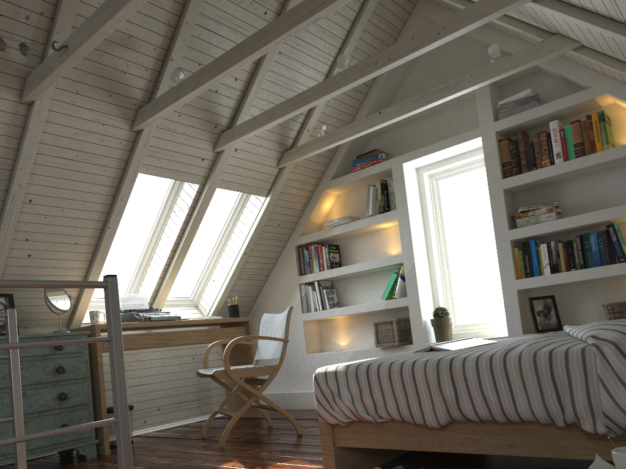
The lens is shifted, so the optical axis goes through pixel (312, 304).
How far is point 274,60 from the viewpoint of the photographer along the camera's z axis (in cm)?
340

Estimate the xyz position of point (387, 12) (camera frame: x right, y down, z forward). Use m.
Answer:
(0.52, -2.02, 3.72)

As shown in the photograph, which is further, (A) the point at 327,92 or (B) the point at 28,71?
(A) the point at 327,92

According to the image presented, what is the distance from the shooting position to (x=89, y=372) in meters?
3.25

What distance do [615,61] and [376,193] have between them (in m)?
1.82

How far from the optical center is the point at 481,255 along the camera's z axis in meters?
3.93

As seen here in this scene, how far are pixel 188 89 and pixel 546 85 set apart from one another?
2277 millimetres

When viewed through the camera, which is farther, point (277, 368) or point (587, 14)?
point (277, 368)

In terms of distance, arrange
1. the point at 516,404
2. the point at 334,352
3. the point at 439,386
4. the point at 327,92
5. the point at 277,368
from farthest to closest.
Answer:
the point at 334,352, the point at 277,368, the point at 327,92, the point at 439,386, the point at 516,404

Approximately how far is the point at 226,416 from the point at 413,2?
11.5 ft

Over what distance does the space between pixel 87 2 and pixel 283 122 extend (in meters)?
1.51

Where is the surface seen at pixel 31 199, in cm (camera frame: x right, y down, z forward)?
(-157, -59, 300)

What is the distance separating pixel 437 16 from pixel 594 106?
49.5 inches

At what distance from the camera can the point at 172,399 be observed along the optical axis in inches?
170

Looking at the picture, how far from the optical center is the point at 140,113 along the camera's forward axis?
3033 millimetres

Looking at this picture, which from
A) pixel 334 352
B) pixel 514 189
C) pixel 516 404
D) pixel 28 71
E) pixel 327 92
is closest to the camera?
pixel 516 404

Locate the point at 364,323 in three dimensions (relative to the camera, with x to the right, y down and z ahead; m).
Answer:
(0.42, 0.16, 4.41)

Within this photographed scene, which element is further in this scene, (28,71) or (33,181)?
(33,181)

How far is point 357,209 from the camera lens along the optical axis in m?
4.44

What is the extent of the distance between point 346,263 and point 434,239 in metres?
0.80

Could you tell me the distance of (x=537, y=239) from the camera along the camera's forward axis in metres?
3.39

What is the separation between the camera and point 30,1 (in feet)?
7.89

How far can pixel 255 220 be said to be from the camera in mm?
4244
